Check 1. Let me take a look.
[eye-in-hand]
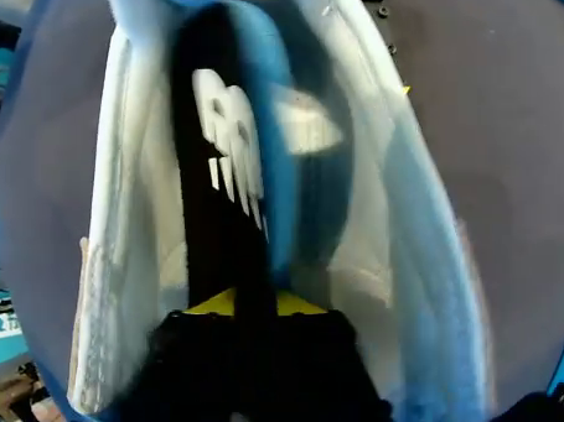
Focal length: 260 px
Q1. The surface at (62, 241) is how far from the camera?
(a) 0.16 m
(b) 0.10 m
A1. a

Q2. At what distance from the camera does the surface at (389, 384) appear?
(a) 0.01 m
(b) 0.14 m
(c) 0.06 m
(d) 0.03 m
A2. b

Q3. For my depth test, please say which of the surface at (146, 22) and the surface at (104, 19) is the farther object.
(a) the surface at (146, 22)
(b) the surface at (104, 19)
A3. b

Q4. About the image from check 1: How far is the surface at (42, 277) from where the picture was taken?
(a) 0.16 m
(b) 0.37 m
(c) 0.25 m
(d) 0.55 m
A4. a

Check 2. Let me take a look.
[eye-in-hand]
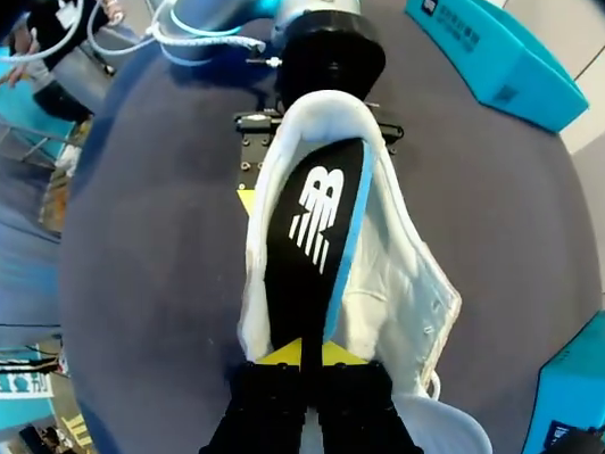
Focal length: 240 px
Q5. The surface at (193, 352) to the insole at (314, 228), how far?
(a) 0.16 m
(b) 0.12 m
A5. a

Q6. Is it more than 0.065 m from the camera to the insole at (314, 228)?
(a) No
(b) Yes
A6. b

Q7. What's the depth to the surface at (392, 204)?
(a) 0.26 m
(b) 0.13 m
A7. b

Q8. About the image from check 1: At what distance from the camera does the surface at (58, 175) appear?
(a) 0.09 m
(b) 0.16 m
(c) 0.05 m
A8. b

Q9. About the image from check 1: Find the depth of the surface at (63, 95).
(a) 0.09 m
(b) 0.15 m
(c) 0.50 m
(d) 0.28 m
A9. b

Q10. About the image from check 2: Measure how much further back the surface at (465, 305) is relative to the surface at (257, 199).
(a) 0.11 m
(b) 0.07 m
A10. b

